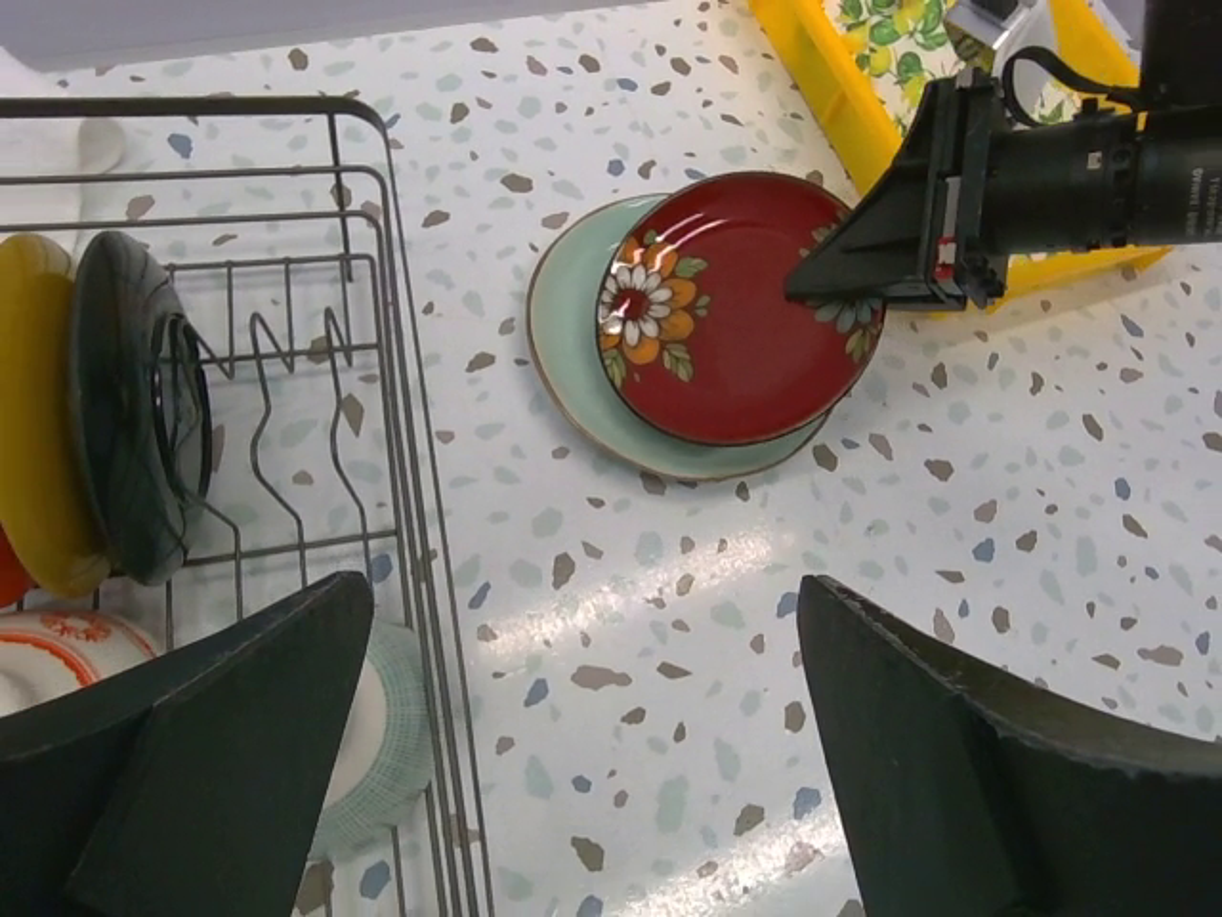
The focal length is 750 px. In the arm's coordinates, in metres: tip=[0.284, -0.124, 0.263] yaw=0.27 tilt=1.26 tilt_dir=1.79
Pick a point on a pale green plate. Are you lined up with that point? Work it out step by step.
Pale green plate: pixel (568, 362)
Spot straight below the gripper: (525, 708)
Gap right in the image ~ 0.015 m
Gap up in the image ~ 0.190 m
Image right, in the arm's axes = (cos(yaw), sin(yaw)) = (cos(0.27), sin(0.27)) = (0.964, 0.267)
Image up, in the arm's axes = (-sin(yaw), cos(yaw)) = (-0.267, 0.964)
Move = gap right * image right + gap up * image up = 0.015 * (0.964, 0.267) + 0.190 * (-0.267, 0.964) = (-0.036, 0.187) m
New position = tip + move = (0.284, -0.124) + (-0.036, 0.187) = (0.248, 0.063) m
Length of the move = sqrt((-0.036)**2 + 0.187**2) = 0.190 m
Lined up (within 0.02 m)? 0.190 >= 0.02, so no
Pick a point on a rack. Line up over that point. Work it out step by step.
Rack: pixel (287, 442)
Spot straight below the gripper: (525, 708)
Gap right in the image ~ -0.136 m
Gap up in the image ~ 0.136 m
Image right, in the arm's axes = (cos(yaw), sin(yaw)) = (cos(0.27), sin(0.27)) = (0.964, 0.267)
Image up, in the arm's axes = (-sin(yaw), cos(yaw)) = (-0.267, 0.964)
Move = gap right * image right + gap up * image up = -0.136 * (0.964, 0.267) + 0.136 * (-0.267, 0.964) = (-0.167, 0.095) m
New position = tip + move = (0.284, -0.124) + (-0.167, 0.095) = (0.117, -0.029) m
Length of the move = sqrt((-0.167)**2 + 0.095**2) = 0.192 m
Lined up before the move (within 0.02 m)? 0.192 >= 0.02, so no
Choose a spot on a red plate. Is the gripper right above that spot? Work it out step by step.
Red plate: pixel (736, 306)
Spot straight below the gripper: (525, 708)
Gap right in the image ~ 0.108 m
Gap up in the image ~ 0.217 m
Image right, in the arm's axes = (cos(yaw), sin(yaw)) = (cos(0.27), sin(0.27)) = (0.964, 0.267)
Image up, in the arm's axes = (-sin(yaw), cos(yaw)) = (-0.267, 0.964)
Move = gap right * image right + gap up * image up = 0.108 * (0.964, 0.267) + 0.217 * (-0.267, 0.964) = (0.046, 0.238) m
New position = tip + move = (0.284, -0.124) + (0.046, 0.238) = (0.330, 0.114) m
Length of the move = sqrt(0.046**2 + 0.238**2) = 0.242 m
Lined up (within 0.02 m)? 0.242 >= 0.02, so no
